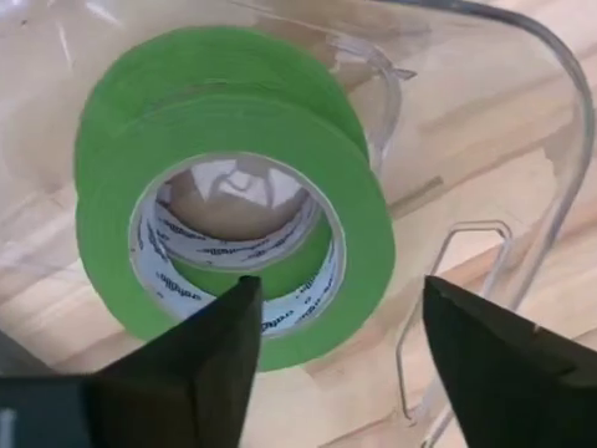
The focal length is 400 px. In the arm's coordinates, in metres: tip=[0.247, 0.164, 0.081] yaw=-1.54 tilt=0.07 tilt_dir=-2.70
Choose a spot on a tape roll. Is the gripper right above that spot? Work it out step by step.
Tape roll: pixel (197, 111)
Where the gripper would land: (324, 186)
Error right in the image ≈ -0.046 m
Error up in the image ≈ 0.044 m
Image right, in the arm's axes = (cos(yaw), sin(yaw)) = (cos(-1.54), sin(-1.54)) = (0.031, -1.000)
Image up, in the arm's axes = (-sin(yaw), cos(yaw)) = (1.000, 0.031)
Move = error right × image right + error up × image up = -0.046 × (0.031, -1.000) + 0.044 × (1.000, 0.031) = (0.043, 0.047) m
Goal = tip + move = (0.247, 0.164) + (0.043, 0.047) = (0.290, 0.211) m
Length of the move = √(0.043² + 0.047²) = 0.064 m
Lined up (within 0.02 m)? 0.064 ≥ 0.02, so no
